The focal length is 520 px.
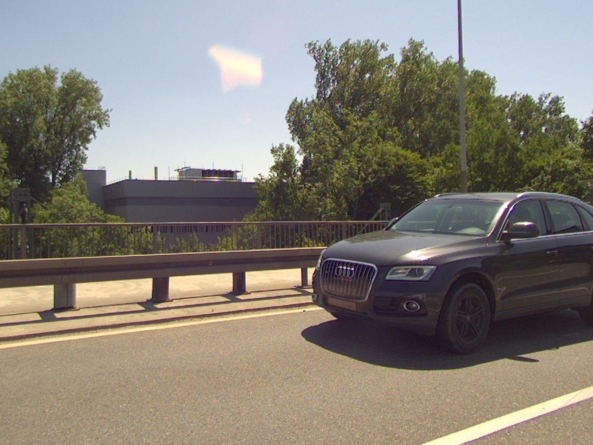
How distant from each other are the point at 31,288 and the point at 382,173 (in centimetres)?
4607

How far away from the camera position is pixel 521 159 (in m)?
47.3

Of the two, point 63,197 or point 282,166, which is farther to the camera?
point 63,197

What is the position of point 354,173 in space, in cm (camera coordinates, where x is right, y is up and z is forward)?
(529, 446, 5010)

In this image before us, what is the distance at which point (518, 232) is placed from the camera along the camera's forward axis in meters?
6.45

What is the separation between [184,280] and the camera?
28.9 ft

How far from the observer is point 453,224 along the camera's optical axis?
8.21 metres

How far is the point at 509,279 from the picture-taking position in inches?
240

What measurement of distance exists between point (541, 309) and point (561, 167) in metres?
37.8

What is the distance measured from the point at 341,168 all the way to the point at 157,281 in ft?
128

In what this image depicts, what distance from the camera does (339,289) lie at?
6.11 metres

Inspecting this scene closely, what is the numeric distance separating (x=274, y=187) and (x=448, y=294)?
3984 centimetres

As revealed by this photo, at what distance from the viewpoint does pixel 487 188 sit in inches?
1953

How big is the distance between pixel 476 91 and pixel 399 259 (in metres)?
71.6

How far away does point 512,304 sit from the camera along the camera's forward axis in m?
6.29

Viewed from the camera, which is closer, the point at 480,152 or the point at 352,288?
the point at 352,288

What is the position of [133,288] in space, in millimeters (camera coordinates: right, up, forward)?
(-2542, -990, 7885)

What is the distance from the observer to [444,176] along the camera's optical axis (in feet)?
158

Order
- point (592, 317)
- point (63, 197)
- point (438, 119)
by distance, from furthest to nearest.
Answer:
point (438, 119), point (63, 197), point (592, 317)

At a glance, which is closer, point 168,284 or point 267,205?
point 168,284

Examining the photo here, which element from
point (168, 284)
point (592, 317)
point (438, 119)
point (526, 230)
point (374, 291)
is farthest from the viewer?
point (438, 119)

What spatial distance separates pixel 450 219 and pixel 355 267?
2.59 m

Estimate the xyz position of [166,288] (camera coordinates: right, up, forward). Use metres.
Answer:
(-1.99, -0.97, 7.83)
